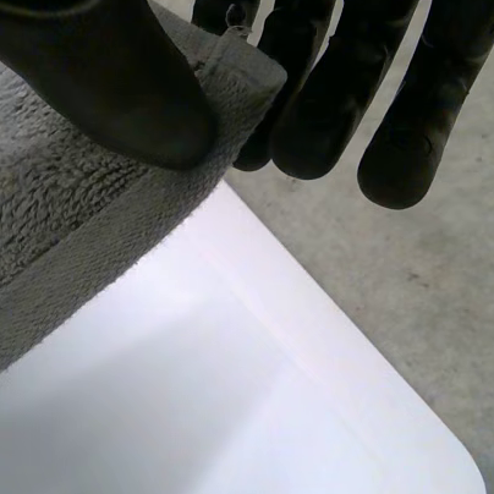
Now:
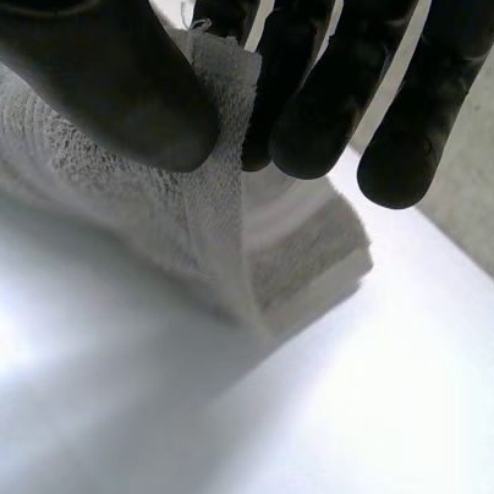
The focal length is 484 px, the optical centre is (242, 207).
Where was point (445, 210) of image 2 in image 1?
[309, 252]
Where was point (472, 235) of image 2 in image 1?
[331, 275]
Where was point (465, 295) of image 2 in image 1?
[310, 334]
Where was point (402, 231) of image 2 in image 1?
[262, 273]
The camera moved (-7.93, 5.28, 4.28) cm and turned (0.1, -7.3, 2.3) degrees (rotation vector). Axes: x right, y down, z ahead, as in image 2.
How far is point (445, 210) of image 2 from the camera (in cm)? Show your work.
Match in image 1: (309, 252)
Lens distortion: small
With the camera's turn undone = (309, 252) rotated by (-0.1, 7.3, -2.3) degrees = (375, 250)
Shift in x = 375 − 445 = -70 px
Pixels from centre = 375 − 242 = 133 px
Depth = (focal length × move right − pixels from centre × move ahead) ÷ shift = (484 × (-7.93) − 133 × 4.28) ÷ (-70) = (-3838.12 − 569.24) ÷ (-70) = -4407.36 ÷ (-70) = 63.0 cm
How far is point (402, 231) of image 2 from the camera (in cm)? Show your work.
Match in image 1: (262, 273)
Lens distortion: small
With the camera's turn undone = (262, 273) rotated by (-0.1, 7.3, -2.3) degrees = (327, 273)
Shift in x = 327 − 402 = -75 px
Pixels from centre = 327 − 242 = 85 px
Depth = (focal length × move right − pixels from centre × move ahead) ÷ shift = (484 × (-7.93) − 85 × 4.28) ÷ (-75) = (-3838.12 − 363.8) ÷ (-75) = -4201.92 ÷ (-75) = 56.0 cm
